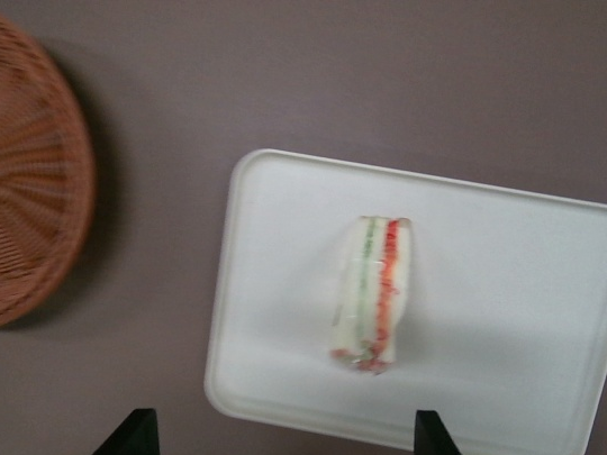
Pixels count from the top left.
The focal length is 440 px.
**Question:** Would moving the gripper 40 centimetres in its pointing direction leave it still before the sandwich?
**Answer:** No.

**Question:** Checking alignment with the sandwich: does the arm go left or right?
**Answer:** right

